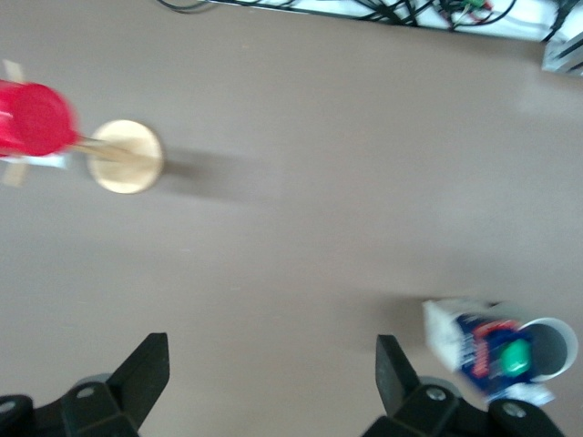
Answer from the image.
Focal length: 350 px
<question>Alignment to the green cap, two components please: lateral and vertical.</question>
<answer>right: 25.6 centimeters, down: 10.8 centimeters</answer>
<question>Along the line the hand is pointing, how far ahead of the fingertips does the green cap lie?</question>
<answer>21.8 centimeters</answer>
